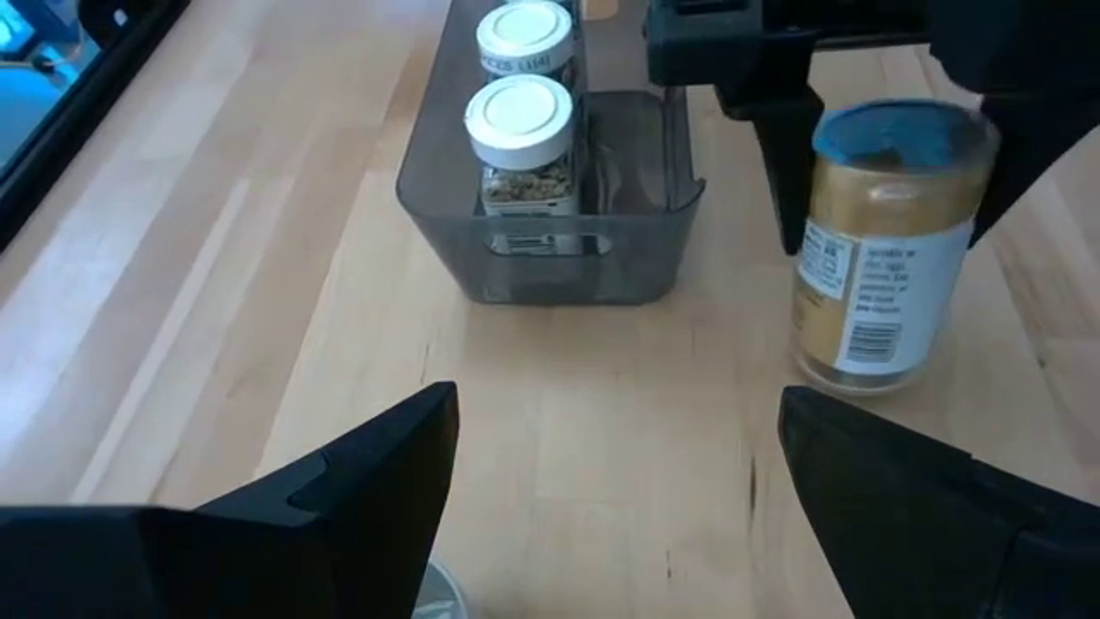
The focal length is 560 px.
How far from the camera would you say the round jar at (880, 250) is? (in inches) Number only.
7.6
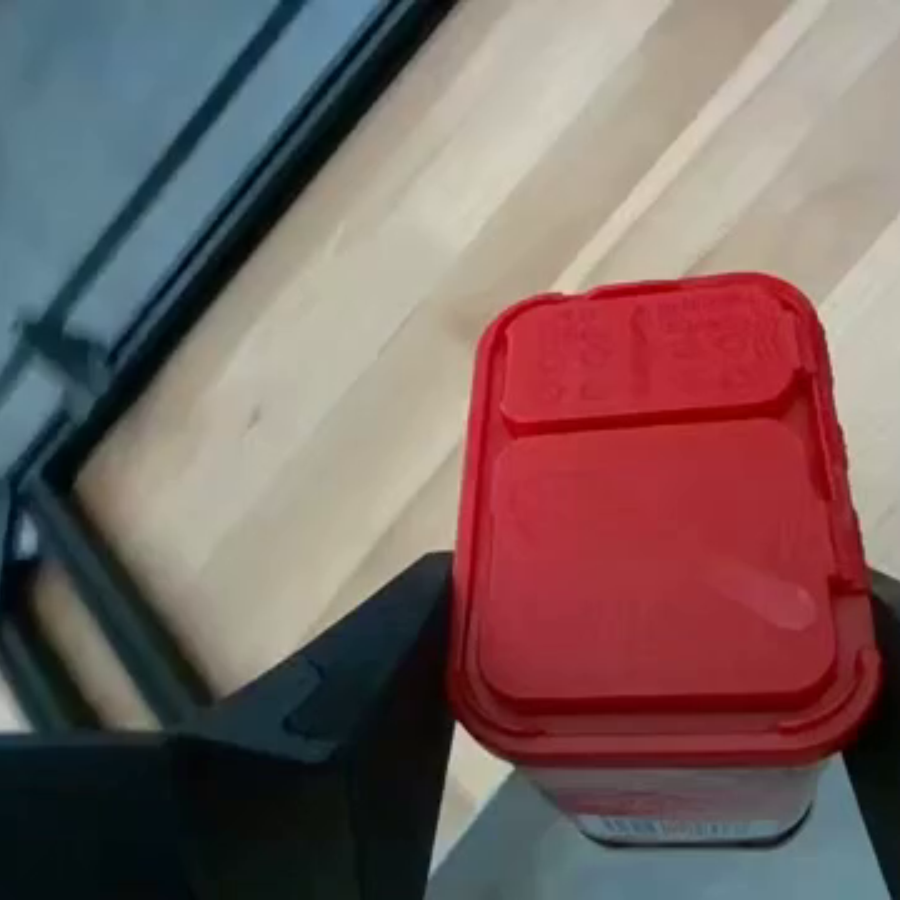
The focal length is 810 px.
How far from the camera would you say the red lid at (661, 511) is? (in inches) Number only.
3.8
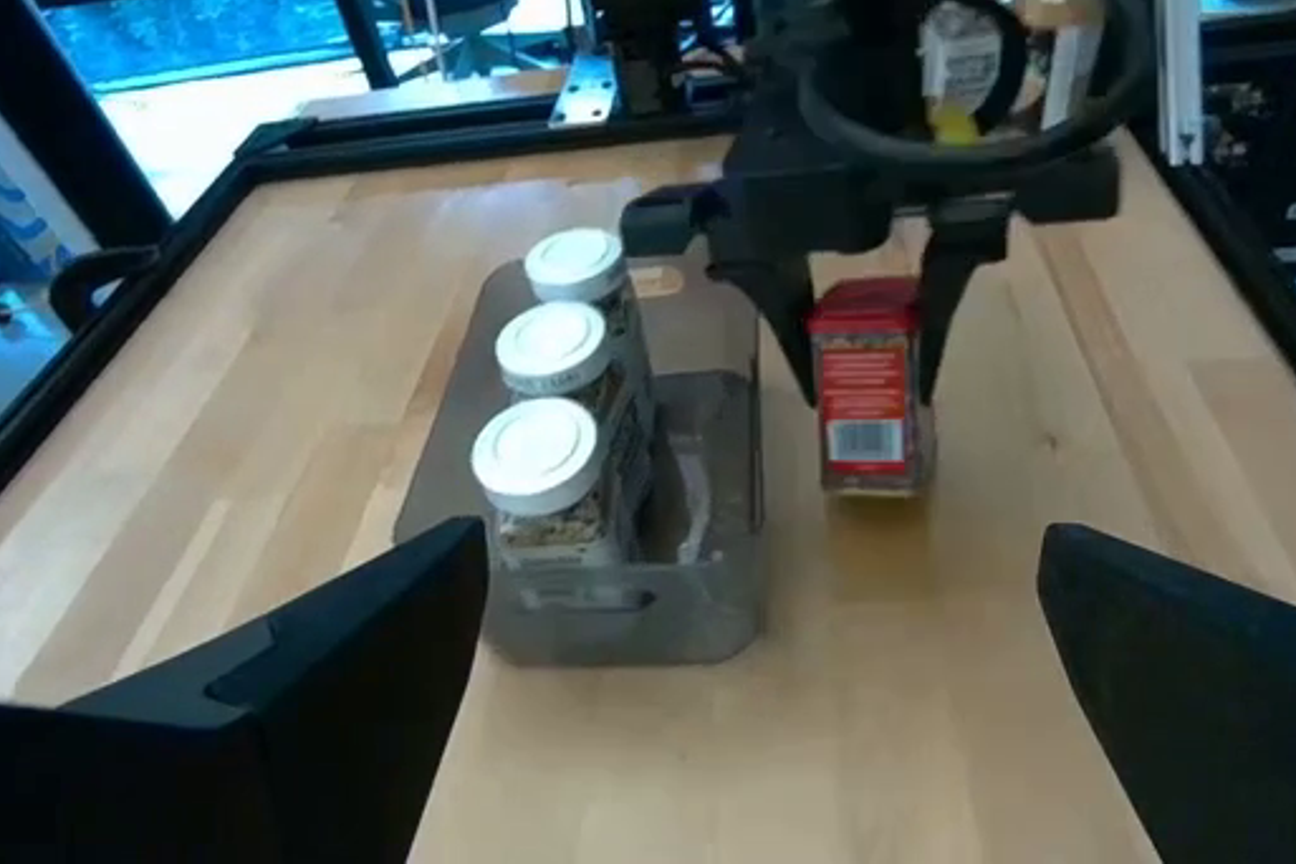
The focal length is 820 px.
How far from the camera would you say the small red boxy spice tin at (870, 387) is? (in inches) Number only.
13.0
